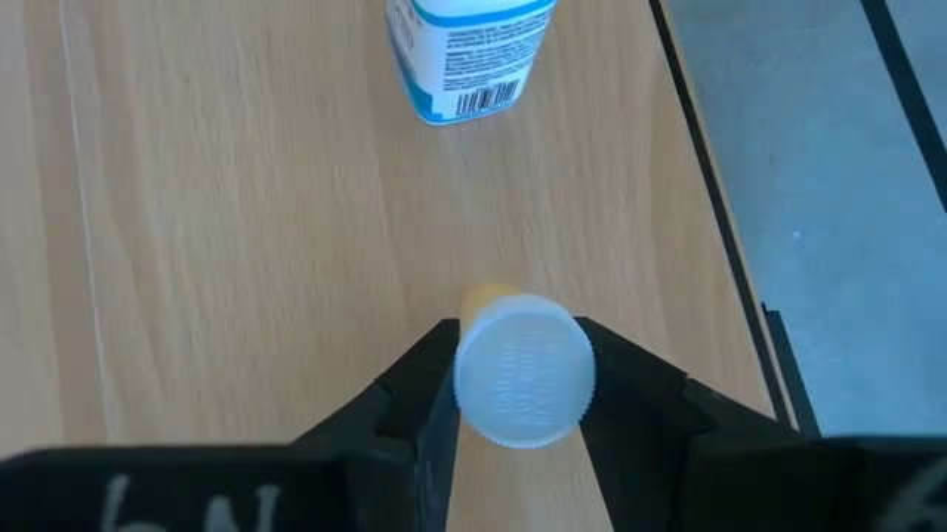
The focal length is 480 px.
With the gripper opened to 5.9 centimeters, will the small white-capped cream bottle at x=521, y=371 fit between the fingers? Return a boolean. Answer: True
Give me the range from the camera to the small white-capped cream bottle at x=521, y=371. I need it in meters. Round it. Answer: Around 0.08 meters
